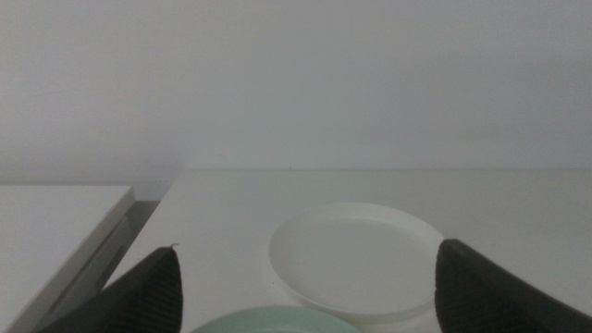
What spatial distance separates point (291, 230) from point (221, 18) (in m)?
0.304

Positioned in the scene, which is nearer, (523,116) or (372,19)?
(372,19)

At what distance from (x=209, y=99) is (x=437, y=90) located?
33.4 cm

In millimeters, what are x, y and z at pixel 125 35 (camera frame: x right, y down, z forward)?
(-237, -183, 587)

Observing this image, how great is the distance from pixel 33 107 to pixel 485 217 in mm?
662

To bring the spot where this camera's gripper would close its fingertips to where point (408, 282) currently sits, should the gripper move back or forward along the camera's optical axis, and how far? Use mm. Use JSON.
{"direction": "forward", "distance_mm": 297}

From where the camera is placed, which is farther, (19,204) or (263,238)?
(19,204)

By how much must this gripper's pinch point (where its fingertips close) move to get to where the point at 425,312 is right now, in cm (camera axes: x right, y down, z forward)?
(11.4, 10.1, 26.1)

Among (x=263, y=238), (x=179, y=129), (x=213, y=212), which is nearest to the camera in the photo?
(x=263, y=238)

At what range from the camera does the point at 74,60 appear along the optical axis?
1.981 ft

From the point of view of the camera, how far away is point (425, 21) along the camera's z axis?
1.863ft

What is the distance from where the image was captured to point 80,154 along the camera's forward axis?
2.190 feet

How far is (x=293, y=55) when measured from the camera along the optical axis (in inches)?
23.30

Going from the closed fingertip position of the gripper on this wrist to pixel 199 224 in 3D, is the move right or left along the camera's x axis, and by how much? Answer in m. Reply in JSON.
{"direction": "left", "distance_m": 0.124}

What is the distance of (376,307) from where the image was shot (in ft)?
1.265

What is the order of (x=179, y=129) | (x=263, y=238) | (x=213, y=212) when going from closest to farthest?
1. (x=263, y=238)
2. (x=213, y=212)
3. (x=179, y=129)

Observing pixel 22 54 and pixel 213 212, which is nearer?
pixel 213 212

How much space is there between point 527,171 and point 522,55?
0.182 meters

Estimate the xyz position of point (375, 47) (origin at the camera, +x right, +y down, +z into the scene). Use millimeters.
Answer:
(110, -166, 585)

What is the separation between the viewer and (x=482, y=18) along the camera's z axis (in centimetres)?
56.4

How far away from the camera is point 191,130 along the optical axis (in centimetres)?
64.5

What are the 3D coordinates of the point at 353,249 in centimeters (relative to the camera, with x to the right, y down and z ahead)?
(6.5, 9.2, 46.9)

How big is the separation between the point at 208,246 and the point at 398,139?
13.04 inches

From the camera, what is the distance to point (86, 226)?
52.1 cm

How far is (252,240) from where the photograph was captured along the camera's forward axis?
19.27 inches

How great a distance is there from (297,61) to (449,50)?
0.692 ft

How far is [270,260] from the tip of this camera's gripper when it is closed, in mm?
319
